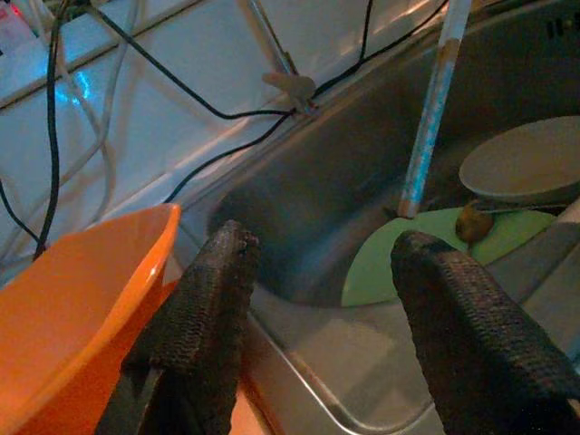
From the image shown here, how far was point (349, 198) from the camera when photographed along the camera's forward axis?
0.534 metres

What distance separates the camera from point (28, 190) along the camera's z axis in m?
0.432

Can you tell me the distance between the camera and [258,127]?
0.549m

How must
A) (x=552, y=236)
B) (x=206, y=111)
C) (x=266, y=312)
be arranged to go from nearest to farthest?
(x=552, y=236) < (x=266, y=312) < (x=206, y=111)

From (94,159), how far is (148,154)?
0.218 ft

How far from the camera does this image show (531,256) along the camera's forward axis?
156 mm

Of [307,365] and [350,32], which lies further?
[350,32]

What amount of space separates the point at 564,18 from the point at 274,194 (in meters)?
0.387

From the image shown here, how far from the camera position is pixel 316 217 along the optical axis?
0.519 meters

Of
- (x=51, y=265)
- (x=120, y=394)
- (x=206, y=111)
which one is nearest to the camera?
(x=120, y=394)

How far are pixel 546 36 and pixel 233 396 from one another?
53.0cm

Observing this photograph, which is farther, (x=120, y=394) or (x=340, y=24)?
(x=340, y=24)

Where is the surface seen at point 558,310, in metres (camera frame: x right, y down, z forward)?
(0.100, 0.034, 0.135)

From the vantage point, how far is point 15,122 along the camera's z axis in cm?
41.3

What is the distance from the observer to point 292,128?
51.3 cm

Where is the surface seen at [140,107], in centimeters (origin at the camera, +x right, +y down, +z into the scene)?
(-19.7, -14.6, 47.2)

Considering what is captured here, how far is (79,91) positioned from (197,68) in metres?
0.149

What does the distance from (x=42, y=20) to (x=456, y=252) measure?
1.624 ft

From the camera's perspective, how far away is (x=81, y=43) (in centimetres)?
40.7

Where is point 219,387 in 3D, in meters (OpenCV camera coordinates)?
(-0.013, 0.031, 0.068)

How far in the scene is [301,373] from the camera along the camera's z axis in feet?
0.560

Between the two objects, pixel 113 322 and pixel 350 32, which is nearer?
pixel 113 322

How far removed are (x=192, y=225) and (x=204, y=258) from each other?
349mm
